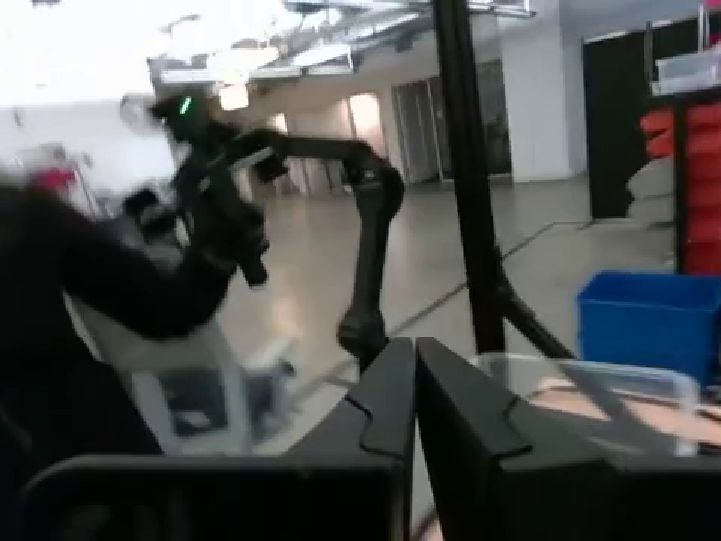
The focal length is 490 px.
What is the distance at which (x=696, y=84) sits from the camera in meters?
2.218

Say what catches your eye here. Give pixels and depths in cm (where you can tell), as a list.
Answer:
- blue crate [654,322]: 198.6 cm
- clear plastic bin [586,382]
- hall floor [511,248]

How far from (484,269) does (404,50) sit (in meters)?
5.353

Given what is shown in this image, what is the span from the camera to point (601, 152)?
422.4 centimetres

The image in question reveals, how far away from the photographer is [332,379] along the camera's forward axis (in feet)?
9.022

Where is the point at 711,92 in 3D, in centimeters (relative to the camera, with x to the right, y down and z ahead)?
(149.6, -75.9, 206.1)

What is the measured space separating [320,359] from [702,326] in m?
1.963

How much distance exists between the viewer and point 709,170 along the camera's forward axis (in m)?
2.114

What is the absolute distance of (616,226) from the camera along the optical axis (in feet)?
13.961

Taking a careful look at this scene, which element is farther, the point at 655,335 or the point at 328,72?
the point at 328,72

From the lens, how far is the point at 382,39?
211.16 inches

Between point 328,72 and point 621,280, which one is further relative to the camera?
point 328,72

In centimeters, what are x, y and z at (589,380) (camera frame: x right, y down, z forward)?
(28.4, 13.7, 60.0)

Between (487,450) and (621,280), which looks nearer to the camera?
(487,450)

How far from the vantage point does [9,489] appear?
18.52 inches

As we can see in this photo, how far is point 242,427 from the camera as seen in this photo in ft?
4.690

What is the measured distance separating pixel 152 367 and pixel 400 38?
4.936 m

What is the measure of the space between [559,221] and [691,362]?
2892 millimetres
